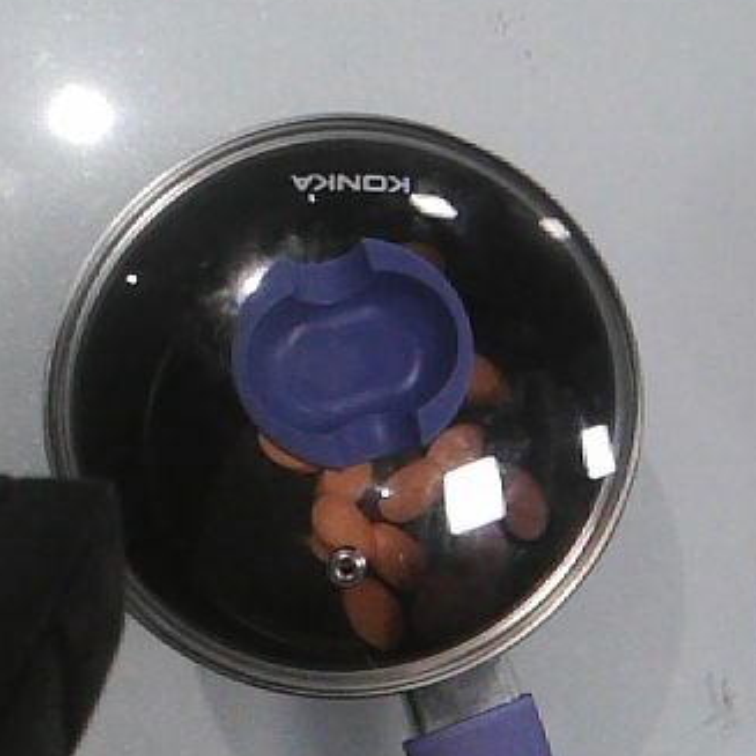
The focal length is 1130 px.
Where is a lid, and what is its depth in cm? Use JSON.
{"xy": [343, 359], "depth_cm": 29.0}
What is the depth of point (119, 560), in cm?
10.2
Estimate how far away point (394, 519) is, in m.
0.316
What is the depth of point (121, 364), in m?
0.335
